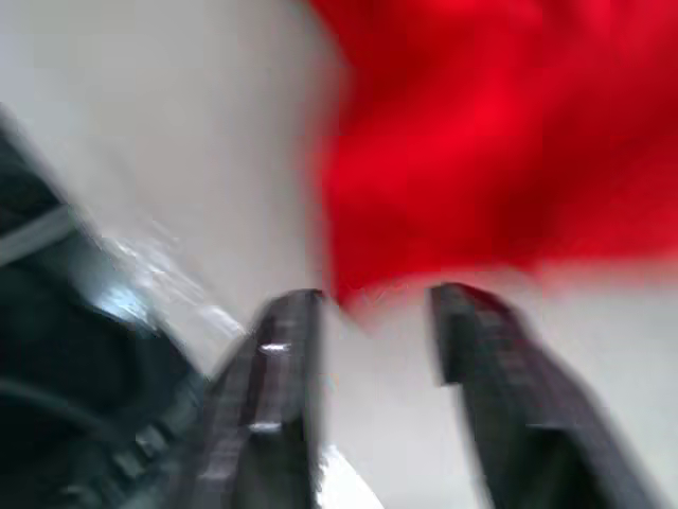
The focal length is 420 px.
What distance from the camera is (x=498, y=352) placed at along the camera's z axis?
6.7 cm

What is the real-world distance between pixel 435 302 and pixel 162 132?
9.6 centimetres

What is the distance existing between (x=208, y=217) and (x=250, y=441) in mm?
85

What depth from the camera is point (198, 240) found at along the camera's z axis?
0.427 ft

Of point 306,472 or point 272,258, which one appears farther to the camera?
point 272,258

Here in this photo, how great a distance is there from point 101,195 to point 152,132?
0.03 meters

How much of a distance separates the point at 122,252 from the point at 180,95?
2.05 inches

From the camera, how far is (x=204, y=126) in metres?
0.12

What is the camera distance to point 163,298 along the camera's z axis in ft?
0.43

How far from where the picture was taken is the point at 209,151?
0.12m

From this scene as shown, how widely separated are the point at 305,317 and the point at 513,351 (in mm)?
36

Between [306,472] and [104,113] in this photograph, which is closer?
[306,472]

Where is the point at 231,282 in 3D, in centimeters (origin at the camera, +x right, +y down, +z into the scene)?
(-3.4, 1.0, 13.0)

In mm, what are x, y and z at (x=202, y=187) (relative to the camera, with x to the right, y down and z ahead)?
(-42, -20, 126)

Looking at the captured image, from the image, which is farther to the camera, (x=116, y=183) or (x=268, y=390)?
(x=116, y=183)

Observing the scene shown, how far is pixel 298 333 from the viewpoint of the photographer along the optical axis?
0.237 ft

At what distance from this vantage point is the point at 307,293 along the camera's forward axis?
0.09 metres

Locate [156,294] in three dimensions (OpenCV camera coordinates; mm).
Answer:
(-59, 14, 132)

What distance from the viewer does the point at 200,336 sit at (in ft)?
0.44

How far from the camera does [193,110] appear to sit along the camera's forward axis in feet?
0.40

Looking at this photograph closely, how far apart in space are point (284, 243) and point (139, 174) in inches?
2.10
